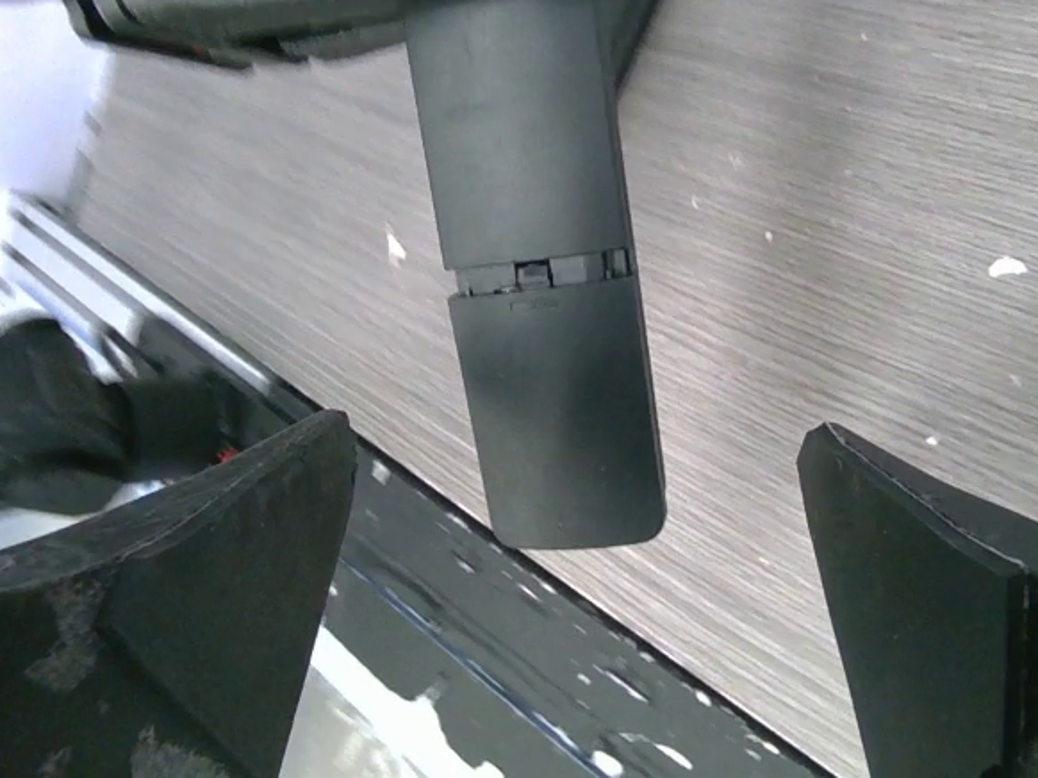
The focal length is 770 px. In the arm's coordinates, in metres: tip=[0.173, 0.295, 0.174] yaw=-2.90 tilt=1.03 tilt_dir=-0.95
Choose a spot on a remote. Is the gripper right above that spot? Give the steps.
Remote: at (535, 243)
Going straight down, the gripper lands at: (585, 438)
Offset right in the image ≈ -0.004 m
Offset up in the image ≈ 0.038 m
Image right, in the arm's axes = (cos(yaw), sin(yaw)) = (cos(-2.90), sin(-2.90)) = (-0.971, -0.239)
Image up, in the arm's axes = (-sin(yaw), cos(yaw)) = (0.239, -0.971)
Move = offset right · image right + offset up · image up = -0.004 · (-0.971, -0.239) + 0.038 · (0.239, -0.971) = (0.013, -0.036) m
Goal = tip + move = (0.173, 0.295) + (0.013, -0.036) = (0.186, 0.259) m
Length of the move = √(0.013² + (-0.036)²) = 0.038 m
Lined up (within 0.02 m)? 0.038 ≥ 0.02, so no
